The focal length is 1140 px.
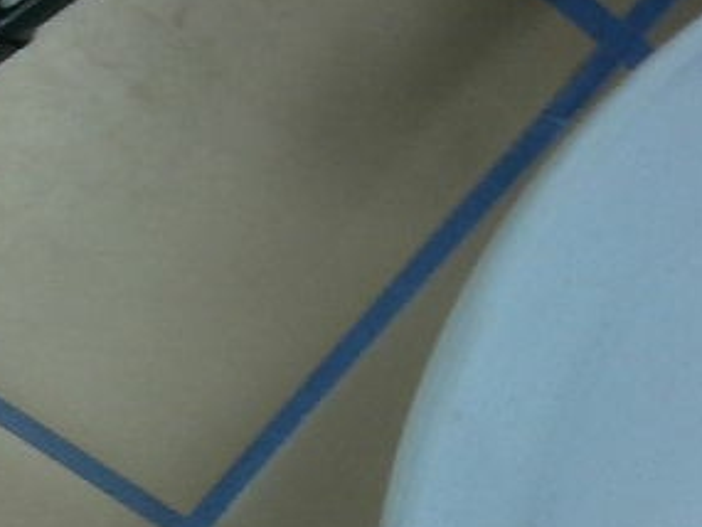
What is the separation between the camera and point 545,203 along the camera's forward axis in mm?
182

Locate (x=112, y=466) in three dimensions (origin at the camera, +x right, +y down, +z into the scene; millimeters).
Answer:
(-92, 78, 436)

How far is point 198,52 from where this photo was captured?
0.385 meters

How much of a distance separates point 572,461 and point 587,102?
21.9 cm

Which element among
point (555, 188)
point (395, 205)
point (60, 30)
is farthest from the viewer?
point (395, 205)

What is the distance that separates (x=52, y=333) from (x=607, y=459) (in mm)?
263

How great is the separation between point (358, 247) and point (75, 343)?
11.1 centimetres

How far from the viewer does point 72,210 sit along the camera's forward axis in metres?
0.401

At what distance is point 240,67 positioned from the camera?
0.387 m

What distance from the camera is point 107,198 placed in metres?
0.400

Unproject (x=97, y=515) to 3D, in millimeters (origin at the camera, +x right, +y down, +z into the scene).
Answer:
(-99, 98, 442)

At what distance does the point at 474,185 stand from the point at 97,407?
16.3 cm

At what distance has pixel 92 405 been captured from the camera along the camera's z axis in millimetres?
428

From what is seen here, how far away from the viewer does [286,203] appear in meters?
0.405

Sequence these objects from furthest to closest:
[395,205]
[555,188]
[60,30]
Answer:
[395,205], [60,30], [555,188]

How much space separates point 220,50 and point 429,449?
9.29 inches

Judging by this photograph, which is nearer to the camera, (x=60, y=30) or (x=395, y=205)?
(x=60, y=30)

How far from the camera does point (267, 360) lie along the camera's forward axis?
42.5 cm

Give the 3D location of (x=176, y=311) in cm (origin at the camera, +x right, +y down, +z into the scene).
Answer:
(-6.4, 1.8, 41.7)

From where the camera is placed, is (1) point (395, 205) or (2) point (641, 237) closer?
(2) point (641, 237)

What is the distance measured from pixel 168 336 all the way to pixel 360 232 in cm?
8.1

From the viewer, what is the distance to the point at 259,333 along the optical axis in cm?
42.2

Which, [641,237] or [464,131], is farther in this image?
[464,131]
